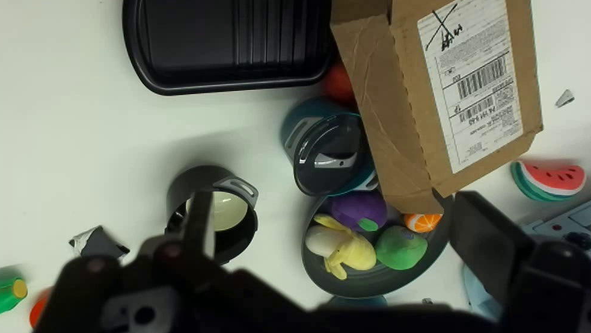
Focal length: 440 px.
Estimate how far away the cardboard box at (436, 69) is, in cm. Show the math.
Physical size ≈ 20.7 cm
Opposite edges: (350, 78), (536, 60)
Size in pixels = √((536 − 350)² + (78 − 60)²) = 187 px
Distance from the camera = focal length × physical size / size in pixels = 440 × 20.7 / 187 = 48.7 cm
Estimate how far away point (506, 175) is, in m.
0.710
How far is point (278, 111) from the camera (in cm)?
58.3
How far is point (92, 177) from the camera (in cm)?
57.6
